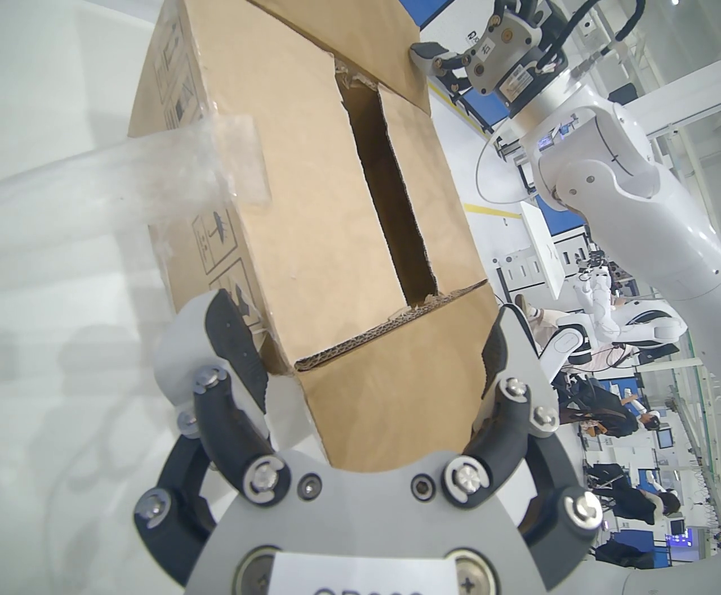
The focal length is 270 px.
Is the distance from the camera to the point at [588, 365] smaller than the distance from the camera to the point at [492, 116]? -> Yes
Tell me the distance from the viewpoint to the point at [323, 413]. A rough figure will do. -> 13 cm
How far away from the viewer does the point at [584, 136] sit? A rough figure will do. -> 25 cm
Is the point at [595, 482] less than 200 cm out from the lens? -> No
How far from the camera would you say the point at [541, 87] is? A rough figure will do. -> 25 cm
